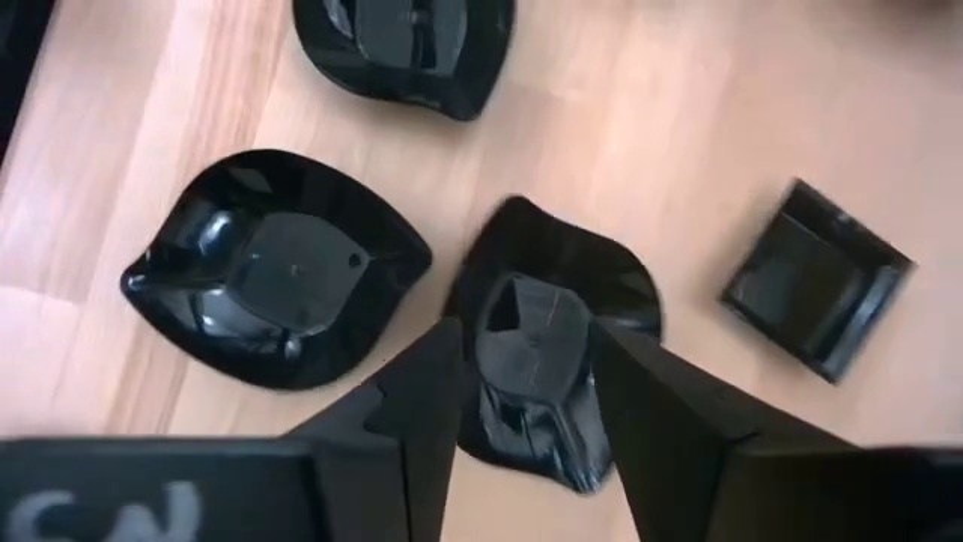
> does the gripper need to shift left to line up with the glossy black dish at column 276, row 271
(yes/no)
Yes.
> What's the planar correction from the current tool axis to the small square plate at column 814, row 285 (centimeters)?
Right 13.2 cm, down 2.3 cm.
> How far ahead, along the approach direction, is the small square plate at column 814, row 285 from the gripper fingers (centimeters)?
Around 9.7 cm.
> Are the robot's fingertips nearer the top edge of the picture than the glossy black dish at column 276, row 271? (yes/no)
No.
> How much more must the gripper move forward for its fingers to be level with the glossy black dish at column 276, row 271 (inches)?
Around 3.5 in.
